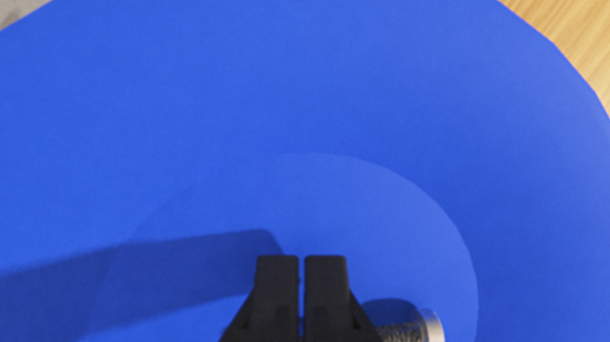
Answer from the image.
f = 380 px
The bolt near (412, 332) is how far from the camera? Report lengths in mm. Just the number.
93
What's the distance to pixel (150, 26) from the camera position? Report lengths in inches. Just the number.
2.5
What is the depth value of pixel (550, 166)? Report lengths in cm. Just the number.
8.7
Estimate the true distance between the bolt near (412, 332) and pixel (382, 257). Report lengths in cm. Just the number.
1.9
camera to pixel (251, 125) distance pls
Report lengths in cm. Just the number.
7.8
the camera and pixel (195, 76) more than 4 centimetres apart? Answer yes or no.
Yes.
